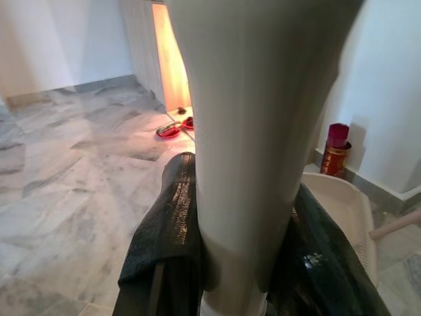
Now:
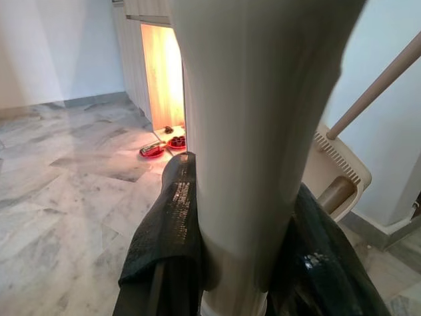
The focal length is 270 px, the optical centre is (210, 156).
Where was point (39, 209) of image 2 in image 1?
[68, 189]
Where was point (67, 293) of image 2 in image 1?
[108, 261]
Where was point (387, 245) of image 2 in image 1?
[402, 210]
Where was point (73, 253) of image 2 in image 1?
[107, 227]
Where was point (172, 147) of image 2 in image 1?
[188, 127]
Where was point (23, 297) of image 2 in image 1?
[69, 265]
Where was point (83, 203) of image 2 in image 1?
[109, 182]
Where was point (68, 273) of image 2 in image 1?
[106, 245]
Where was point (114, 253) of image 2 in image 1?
hidden
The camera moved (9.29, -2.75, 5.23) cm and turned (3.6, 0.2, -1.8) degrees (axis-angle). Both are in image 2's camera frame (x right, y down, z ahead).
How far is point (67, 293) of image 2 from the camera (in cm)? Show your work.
Same point in image 1: (108, 261)
Lens distortion: small
Corrected for the turn = (108, 261) rotated by (-3.6, -0.2, 1.8) degrees = (101, 278)
Disparity in x = 101 − 67 = 34 px
Pixels from centre = 101 − 210 = -109 px
Depth = (focal length × move right − pixels from centre × move ahead) ÷ disparity = (270 × 9.29 − (-109) × 5.23) ÷ 34 = (2508.3 − (-570.07)) ÷ 34 = 3078.37 ÷ 34 = 90.5 cm
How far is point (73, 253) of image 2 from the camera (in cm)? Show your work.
Same point in image 1: (107, 227)
Lens distortion: small
Corrected for the turn = (107, 227) rotated by (-3.6, -0.2, 1.8) degrees = (102, 242)
Disparity in x = 102 − 73 = 29 px
Pixels from centre = 102 − 210 = -108 px
Depth = (focal length × move right − pixels from centre × move ahead) ÷ disparity = (270 × 9.29 − (-108) × 5.23) ÷ 29 = (2508.3 − (-564.84)) ÷ 29 = 3073.14 ÷ 29 = 106.0 cm
